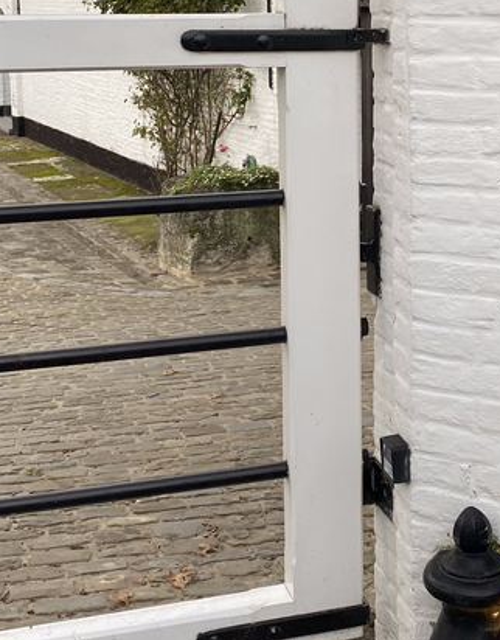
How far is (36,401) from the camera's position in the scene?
20.8 ft

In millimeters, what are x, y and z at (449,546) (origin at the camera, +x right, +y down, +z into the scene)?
(479, 535, 2812)

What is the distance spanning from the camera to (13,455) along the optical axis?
5.47 m

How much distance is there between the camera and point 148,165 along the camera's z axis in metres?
13.2

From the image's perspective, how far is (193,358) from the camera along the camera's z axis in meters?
7.04

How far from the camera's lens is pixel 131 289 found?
8987mm

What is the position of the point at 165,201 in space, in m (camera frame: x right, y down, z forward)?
(-0.19, -0.28, 2.69)

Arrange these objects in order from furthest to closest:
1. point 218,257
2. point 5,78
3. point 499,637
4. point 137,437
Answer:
1. point 5,78
2. point 218,257
3. point 137,437
4. point 499,637

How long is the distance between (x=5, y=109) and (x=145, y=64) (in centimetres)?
2178

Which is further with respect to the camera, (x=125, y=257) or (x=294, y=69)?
(x=125, y=257)

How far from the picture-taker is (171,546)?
4389mm

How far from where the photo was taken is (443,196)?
2.59 meters

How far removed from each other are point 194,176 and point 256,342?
705 centimetres

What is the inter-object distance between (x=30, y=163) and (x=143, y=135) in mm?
5408

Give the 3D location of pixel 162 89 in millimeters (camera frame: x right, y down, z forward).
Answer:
(-850, -2227, 11126)

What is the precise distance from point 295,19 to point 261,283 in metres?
6.24

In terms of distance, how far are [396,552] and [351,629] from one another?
29 cm

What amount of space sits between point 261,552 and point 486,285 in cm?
199

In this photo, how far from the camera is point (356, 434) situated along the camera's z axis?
2993 mm

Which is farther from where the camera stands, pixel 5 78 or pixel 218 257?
pixel 5 78

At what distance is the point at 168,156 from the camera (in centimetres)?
1137

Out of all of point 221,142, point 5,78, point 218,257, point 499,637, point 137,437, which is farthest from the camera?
point 5,78

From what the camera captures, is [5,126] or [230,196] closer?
[230,196]
